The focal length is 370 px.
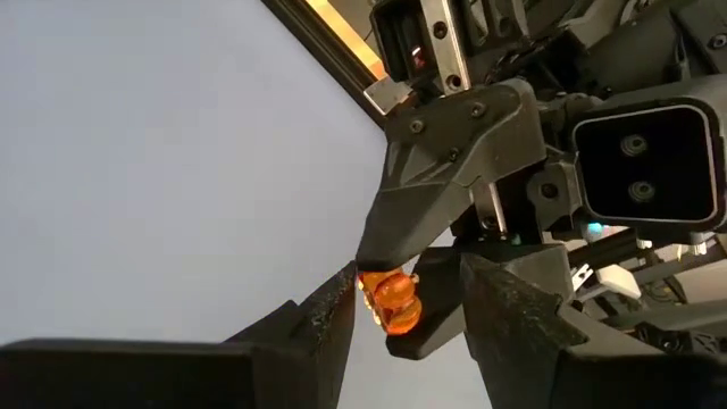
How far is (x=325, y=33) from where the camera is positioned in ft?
2.092

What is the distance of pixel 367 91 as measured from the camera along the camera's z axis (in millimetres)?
602

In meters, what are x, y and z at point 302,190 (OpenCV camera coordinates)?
(-0.074, -0.021, 0.424)

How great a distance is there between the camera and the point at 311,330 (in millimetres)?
61

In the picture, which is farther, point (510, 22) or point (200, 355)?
point (510, 22)

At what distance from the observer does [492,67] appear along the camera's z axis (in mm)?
152

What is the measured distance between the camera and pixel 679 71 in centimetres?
16.7

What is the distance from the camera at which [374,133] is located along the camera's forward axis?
1.904 ft

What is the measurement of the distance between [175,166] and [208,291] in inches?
4.83

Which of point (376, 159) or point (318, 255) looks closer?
point (318, 255)

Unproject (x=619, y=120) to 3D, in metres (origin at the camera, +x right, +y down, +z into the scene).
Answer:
(0.097, -0.034, 0.139)

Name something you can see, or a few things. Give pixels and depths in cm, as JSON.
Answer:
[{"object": "orange trinket", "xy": [390, 298], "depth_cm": 10.0}]

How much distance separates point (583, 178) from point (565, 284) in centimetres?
4.6

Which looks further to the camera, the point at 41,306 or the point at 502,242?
the point at 41,306

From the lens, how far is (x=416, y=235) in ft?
0.350

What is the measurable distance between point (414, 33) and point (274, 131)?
31.6cm

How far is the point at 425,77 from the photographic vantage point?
0.159 metres

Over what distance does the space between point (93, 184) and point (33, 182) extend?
3.5 cm
